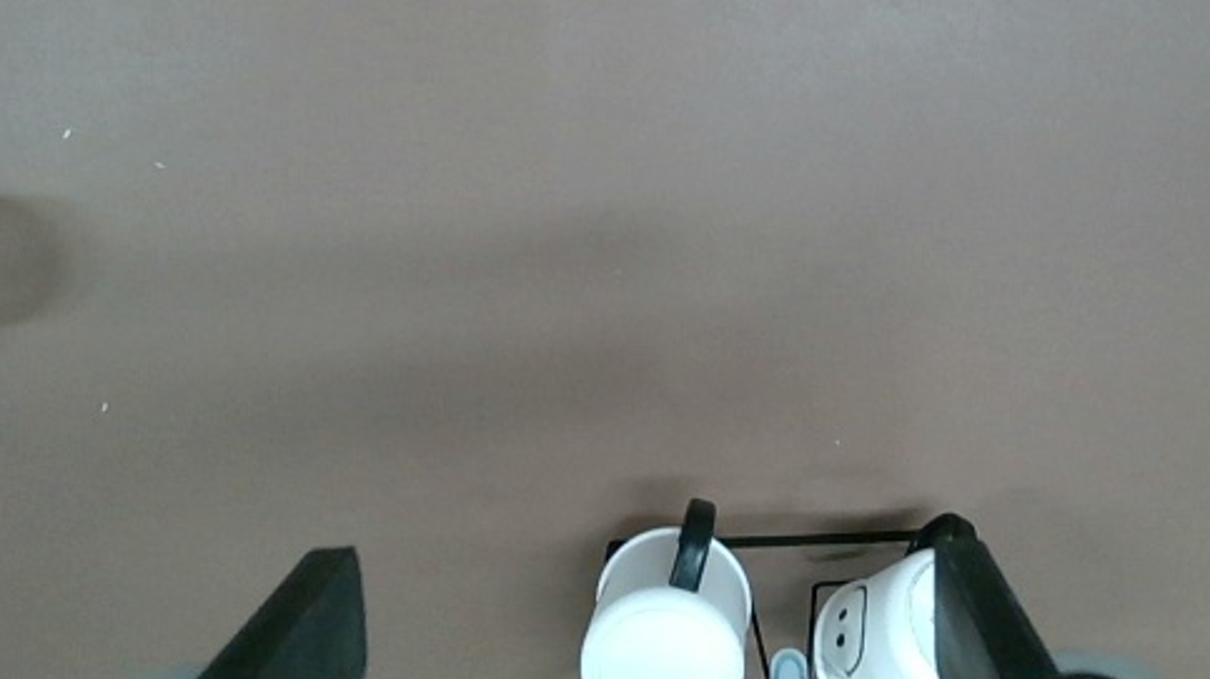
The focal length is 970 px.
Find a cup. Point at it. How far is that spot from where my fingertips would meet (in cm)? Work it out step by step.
Where the fingertips would meet: pixel (651, 559), depth ~ 16.4 cm
Cup: pixel (667, 635), depth ~ 50.2 cm
Ahead = object depth - fingertip depth = 50.2 - 16.4 = 33.8 cm
Right of the fingertips ~ -1.4 cm
Down from the fingertips ~ 16.3 cm
Straight-line distance = sqrt(ahead**2 + right**2 + down**2) = sqrt(33.8**2 + (-1.4)**2 + 16.3**2) = 37.6 cm
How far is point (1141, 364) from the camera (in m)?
0.633
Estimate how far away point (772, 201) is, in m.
0.624
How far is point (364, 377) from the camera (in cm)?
64.5
